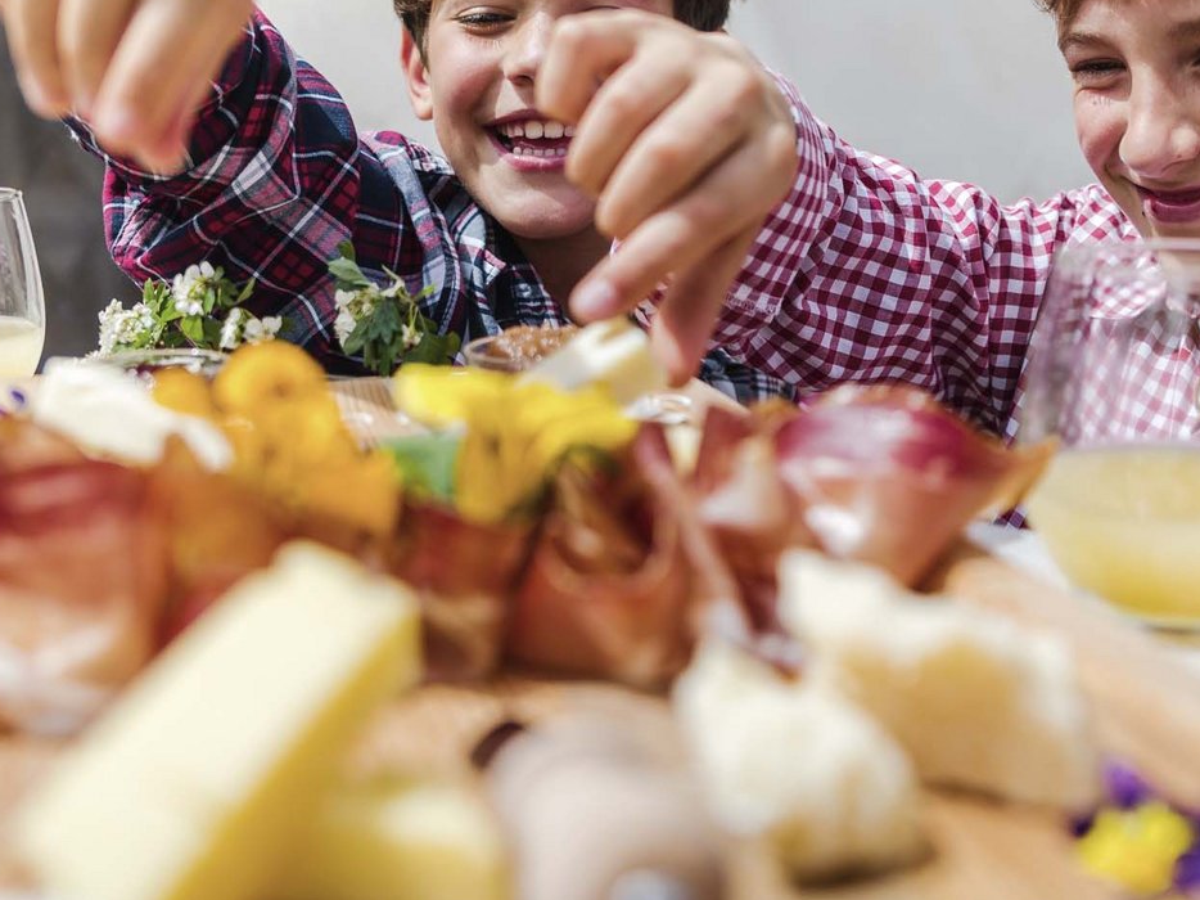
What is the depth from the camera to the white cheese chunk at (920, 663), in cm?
42.5
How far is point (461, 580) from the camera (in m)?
0.510
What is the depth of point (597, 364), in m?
0.669
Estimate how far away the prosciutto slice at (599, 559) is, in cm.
50.8
